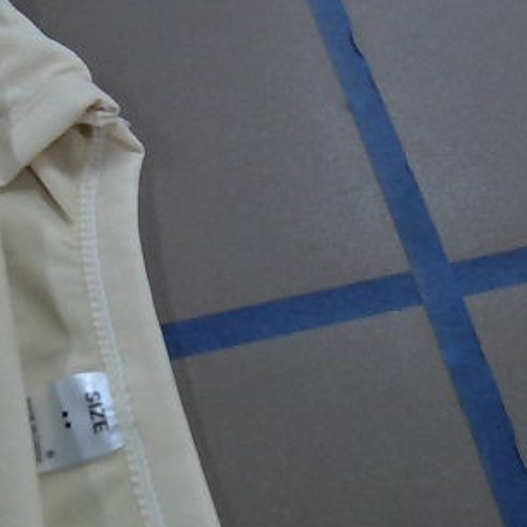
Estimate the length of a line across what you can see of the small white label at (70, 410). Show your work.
Actual size ≈ 2.1 cm
Edges: (64, 378), (81, 464)
Apparent size = √((81 - 64)² + (464 - 378)²) = 88 px
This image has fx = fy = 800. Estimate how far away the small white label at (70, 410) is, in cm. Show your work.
Depth = focal length · actual size / apparent size = 800 · 2.1 / 88 = 19.1 cm
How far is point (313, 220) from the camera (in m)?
0.21
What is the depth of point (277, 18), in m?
0.24
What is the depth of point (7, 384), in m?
0.17
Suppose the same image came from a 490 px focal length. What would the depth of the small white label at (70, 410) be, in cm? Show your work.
Depth = focal length · actual size / apparent size = 490 · 2.1 / 88 = 11.7 cm
